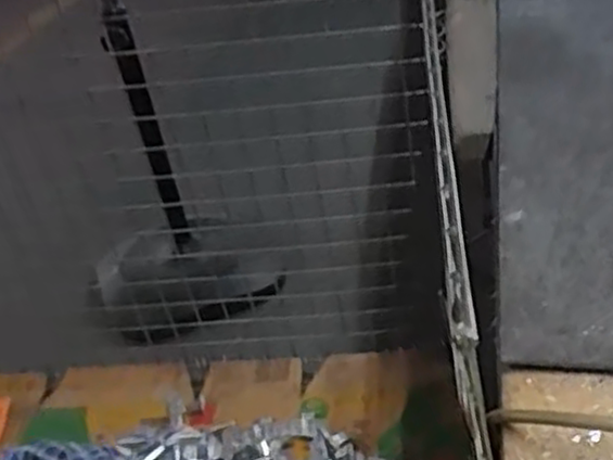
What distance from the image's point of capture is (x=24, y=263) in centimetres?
153.0

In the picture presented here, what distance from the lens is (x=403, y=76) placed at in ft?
3.836

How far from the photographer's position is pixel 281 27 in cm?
114.8

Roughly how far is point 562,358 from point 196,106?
85.1 cm

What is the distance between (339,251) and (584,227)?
0.737 m

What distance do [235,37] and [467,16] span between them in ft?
1.152

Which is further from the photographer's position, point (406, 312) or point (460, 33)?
point (406, 312)

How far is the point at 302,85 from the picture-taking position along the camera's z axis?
3.944 feet

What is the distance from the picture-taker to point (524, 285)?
0.589 metres

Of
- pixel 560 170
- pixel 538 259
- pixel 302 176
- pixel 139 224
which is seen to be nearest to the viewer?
pixel 538 259

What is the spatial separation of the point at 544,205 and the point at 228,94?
0.663 m

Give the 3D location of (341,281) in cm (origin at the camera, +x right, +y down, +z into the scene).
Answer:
(6.4, 9.1, 140.8)

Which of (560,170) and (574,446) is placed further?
(560,170)

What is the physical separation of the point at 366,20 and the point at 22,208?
2.422 ft

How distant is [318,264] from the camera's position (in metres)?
1.391

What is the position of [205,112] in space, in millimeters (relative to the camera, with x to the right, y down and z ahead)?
(-149, -179, 1259)

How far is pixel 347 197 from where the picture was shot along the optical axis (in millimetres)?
1295

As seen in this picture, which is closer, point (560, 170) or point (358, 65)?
point (560, 170)

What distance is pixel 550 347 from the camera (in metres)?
0.535

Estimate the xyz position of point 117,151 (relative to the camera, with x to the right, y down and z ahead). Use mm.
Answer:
(-298, -126, 1349)

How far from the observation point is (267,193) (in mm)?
1316

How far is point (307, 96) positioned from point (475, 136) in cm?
40.1

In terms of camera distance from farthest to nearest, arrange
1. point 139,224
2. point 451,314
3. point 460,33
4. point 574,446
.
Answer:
point 139,224
point 460,33
point 574,446
point 451,314
